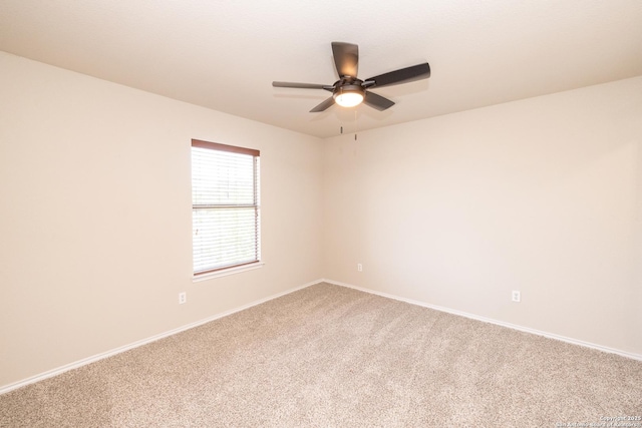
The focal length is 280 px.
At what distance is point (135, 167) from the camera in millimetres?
2707

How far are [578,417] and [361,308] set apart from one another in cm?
219

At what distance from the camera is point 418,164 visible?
12.4 feet

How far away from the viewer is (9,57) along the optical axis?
2.06 m

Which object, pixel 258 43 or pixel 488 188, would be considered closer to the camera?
pixel 258 43

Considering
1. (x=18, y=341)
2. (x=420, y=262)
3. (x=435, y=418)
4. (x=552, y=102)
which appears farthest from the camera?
(x=420, y=262)

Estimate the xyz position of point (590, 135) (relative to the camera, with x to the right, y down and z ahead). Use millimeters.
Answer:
(2538, -737, 2656)

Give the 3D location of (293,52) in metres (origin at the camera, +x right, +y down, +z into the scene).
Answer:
(-0.20, -1.17, 2.04)

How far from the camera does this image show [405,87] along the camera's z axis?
8.69ft

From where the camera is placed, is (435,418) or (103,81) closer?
(435,418)

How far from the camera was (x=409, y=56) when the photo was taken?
6.89ft

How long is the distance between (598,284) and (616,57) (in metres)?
1.96

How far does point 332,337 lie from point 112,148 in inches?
109

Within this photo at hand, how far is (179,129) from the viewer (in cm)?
302

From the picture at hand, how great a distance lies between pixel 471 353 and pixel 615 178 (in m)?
2.06

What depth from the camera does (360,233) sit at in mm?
4434

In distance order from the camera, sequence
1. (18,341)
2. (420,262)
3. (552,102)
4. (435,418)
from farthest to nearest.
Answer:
(420,262) → (552,102) → (18,341) → (435,418)

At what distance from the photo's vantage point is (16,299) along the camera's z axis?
6.94 ft

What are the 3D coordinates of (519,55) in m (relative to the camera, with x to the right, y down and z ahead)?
(1.48, -1.18, 2.10)

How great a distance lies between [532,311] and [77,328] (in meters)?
4.35

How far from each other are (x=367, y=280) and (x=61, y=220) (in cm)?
365

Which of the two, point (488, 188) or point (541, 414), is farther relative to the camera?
point (488, 188)

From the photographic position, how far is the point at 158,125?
286 cm
